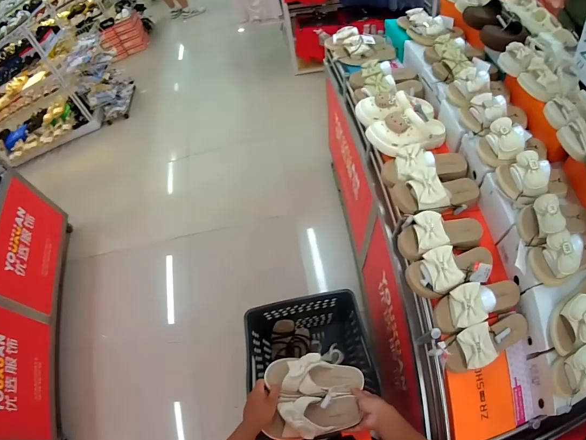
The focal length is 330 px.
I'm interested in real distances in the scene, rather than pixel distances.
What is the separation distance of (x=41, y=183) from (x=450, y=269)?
9.316ft

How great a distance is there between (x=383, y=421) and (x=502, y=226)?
0.543 meters

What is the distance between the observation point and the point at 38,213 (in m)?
1.574

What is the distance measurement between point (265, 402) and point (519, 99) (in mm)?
1123

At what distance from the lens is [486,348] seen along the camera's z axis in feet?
1.923

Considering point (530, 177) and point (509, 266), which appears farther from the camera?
point (509, 266)

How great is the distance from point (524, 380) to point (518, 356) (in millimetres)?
66

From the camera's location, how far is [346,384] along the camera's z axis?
0.688 metres

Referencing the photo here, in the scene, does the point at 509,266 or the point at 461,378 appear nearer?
the point at 461,378

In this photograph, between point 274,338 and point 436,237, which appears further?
point 274,338

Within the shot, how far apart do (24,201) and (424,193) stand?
79.02 inches

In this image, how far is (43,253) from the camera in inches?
61.33

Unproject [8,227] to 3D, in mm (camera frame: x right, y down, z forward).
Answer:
(-1501, 2, 1277)

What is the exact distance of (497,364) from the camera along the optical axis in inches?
24.97

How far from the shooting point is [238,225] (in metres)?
2.173

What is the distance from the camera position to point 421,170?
0.786 meters

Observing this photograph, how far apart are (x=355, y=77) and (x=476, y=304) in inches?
32.56

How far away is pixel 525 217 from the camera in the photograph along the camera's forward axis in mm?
645

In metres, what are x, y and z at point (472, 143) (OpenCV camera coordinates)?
(0.494, -0.213, 0.792)

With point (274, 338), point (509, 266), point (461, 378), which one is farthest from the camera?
point (274, 338)

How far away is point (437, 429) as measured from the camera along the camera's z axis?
617mm

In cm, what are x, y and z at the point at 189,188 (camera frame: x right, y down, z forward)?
(-68.0, -21.4, 212.2)

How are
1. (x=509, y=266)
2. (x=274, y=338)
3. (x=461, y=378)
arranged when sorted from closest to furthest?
(x=461, y=378)
(x=509, y=266)
(x=274, y=338)
